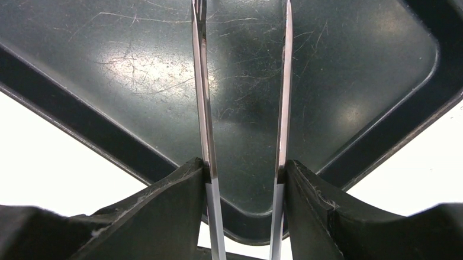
The black tray at column 96, row 64 is located 14 centimeters from the end effector's fingertips.
